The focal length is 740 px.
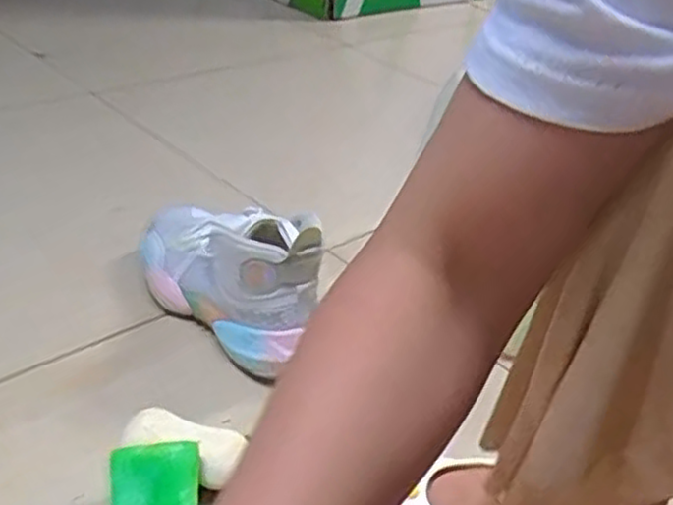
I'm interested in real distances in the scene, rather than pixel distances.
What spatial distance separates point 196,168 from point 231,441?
3.411 ft

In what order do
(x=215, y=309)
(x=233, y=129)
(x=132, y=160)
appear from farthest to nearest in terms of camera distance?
(x=233, y=129) > (x=132, y=160) > (x=215, y=309)

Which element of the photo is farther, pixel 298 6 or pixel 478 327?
pixel 298 6

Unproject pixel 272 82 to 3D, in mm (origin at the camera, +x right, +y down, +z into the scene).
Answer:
(-139, -372, 1613)

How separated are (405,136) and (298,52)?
0.58m

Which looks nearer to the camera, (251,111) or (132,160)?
(132,160)

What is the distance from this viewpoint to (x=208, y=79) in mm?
1419

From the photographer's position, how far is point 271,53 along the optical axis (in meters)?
1.59

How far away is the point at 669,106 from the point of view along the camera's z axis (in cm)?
23.4

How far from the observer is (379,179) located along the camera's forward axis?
214.4cm

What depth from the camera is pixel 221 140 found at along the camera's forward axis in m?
1.56

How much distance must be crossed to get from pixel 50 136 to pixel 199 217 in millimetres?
588

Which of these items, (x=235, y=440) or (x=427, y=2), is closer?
(x=235, y=440)

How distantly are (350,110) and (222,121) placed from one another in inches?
18.81

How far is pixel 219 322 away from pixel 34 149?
0.72 metres

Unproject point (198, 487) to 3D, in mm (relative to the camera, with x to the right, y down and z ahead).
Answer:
(-98, 167, 526)

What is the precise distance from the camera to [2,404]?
67.2 cm

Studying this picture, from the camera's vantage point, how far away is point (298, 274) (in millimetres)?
681

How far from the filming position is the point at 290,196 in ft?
6.18

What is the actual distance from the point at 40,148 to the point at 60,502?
844 millimetres

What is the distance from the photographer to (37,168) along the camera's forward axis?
1.34 m

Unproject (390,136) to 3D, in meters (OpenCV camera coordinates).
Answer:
(0.153, -0.330, 2.088)

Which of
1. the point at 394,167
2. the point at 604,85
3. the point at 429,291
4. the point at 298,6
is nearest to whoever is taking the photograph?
the point at 604,85
